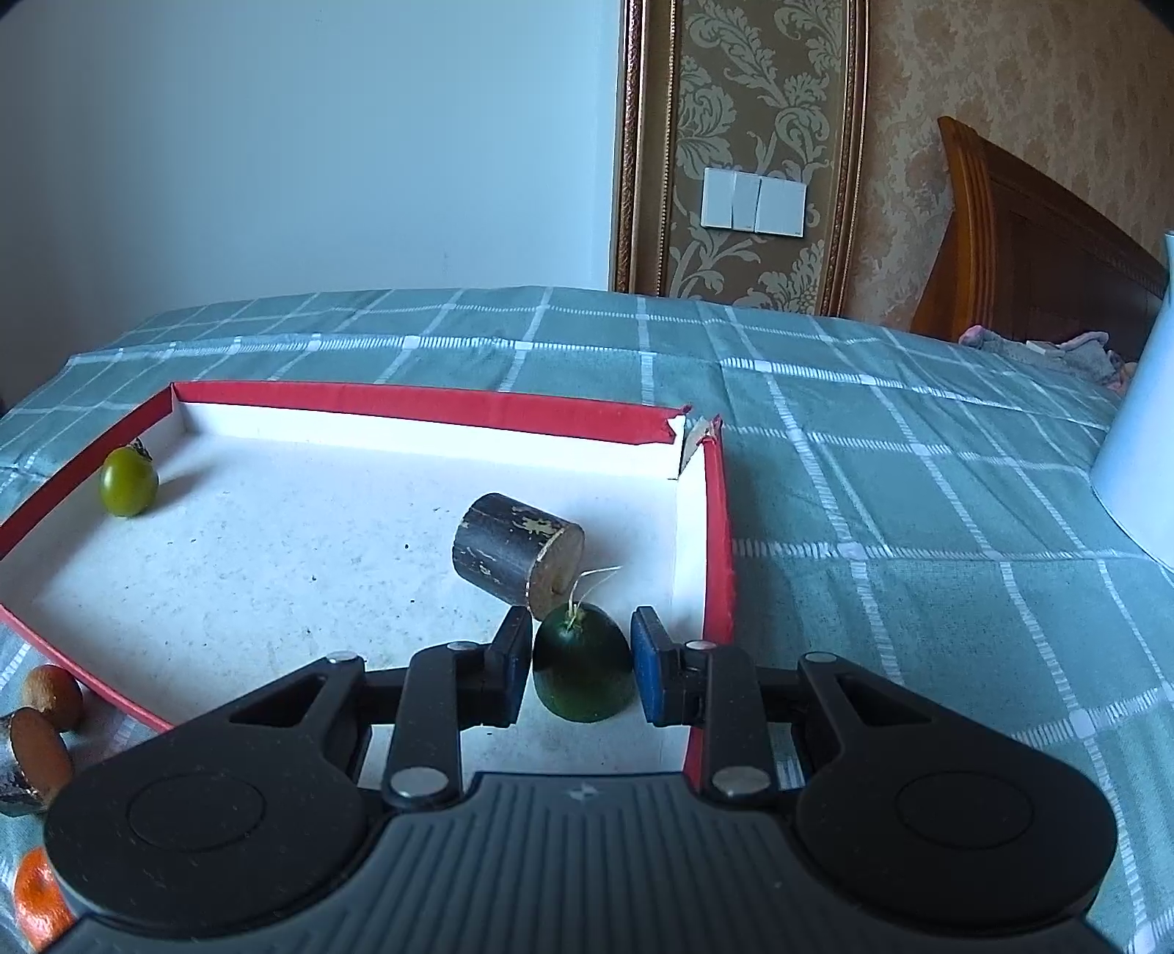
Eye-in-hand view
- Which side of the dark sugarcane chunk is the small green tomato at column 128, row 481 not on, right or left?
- right
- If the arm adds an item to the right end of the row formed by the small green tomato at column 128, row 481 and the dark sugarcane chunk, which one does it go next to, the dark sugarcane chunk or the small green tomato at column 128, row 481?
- the dark sugarcane chunk
